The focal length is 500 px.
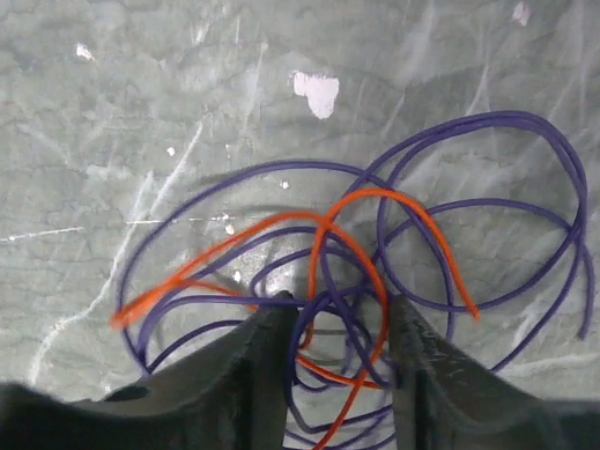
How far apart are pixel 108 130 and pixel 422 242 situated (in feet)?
0.311

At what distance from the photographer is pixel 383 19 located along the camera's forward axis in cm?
12.3

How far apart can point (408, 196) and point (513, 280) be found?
41 millimetres

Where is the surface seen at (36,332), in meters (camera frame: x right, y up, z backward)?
(-0.091, -0.038, -0.184)

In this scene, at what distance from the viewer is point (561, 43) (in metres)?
0.115

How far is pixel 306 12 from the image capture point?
0.413 feet

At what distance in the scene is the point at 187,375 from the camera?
0.283ft

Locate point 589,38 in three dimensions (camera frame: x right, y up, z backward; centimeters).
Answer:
(7.0, 4.5, -11.4)

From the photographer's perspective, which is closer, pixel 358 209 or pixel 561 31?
pixel 561 31

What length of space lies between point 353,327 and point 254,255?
1.51 inches

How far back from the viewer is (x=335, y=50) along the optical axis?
0.128 m

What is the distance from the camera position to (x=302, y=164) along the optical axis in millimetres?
141

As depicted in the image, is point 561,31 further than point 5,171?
No

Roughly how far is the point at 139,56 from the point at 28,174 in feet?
0.173

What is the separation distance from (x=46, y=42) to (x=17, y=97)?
19 millimetres

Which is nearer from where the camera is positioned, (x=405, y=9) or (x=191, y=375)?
(x=191, y=375)

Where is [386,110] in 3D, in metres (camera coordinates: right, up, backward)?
(0.023, 0.030, -0.131)

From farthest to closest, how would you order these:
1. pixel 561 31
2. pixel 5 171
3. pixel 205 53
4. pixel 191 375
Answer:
pixel 5 171 → pixel 205 53 → pixel 561 31 → pixel 191 375

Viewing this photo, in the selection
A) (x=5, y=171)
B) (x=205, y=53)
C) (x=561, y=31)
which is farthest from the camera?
(x=5, y=171)

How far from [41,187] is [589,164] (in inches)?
6.24

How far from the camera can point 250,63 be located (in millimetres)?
134

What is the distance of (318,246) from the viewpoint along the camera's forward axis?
0.149 meters

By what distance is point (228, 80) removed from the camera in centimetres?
13.7
